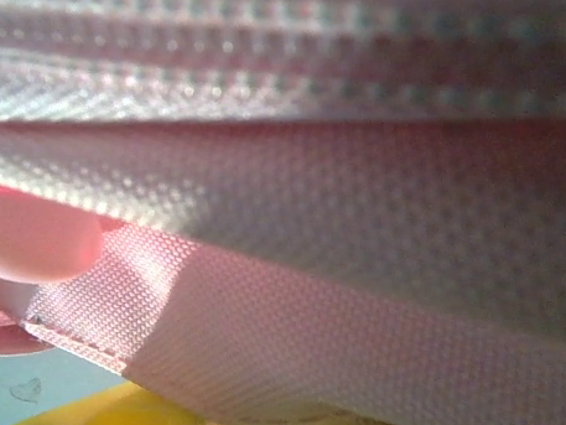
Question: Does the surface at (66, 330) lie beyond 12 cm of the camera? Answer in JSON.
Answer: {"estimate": false}

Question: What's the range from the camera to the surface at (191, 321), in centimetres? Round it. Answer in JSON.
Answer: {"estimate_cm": 6}

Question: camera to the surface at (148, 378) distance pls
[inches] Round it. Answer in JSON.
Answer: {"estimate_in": 3}

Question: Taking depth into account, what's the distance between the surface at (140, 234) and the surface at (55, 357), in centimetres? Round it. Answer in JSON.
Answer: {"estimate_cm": 10}

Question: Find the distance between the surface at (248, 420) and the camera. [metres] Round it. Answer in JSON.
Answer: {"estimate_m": 0.06}

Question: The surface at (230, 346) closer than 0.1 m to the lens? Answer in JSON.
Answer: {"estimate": true}

